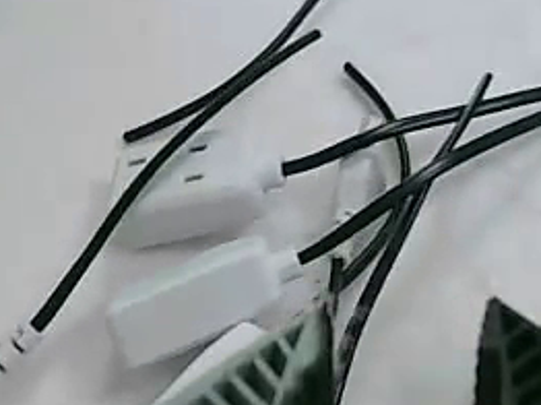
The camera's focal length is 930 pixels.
[request] Compute the depth of the spot at pixel [166, 25] in camera coordinates. Use mm. Roughly is fine.
[reply] Estimated at 375 mm.
[request] How far away from the viewer does the spot at pixel [372, 344] sit (mm)? Roughly is fine.
[reply] The spot at pixel [372, 344] sits about 275 mm away.
[request] Depth of the spot at pixel [248, 162] from the viewer (mm)? Roughly is fine.
[reply] Somewhere near 296 mm.
[request] What's the 3D distance the spot at pixel [149, 32] to the spot at pixel [166, 25] (mm)? Roughly is fine.
[reply] Roughly 7 mm.
[request] Estimate the distance from the camera to the spot at pixel [364, 222]. Use mm. Roughly is fine.
[reply] Its depth is about 288 mm.
